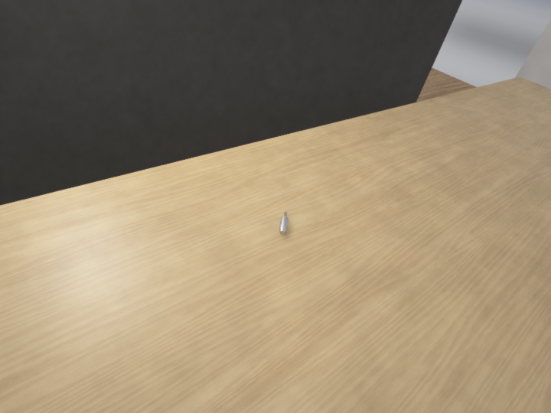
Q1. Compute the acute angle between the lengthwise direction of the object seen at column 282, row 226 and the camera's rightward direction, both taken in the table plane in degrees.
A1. ~82 deg

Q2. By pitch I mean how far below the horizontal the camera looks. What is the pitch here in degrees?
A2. ~39 deg

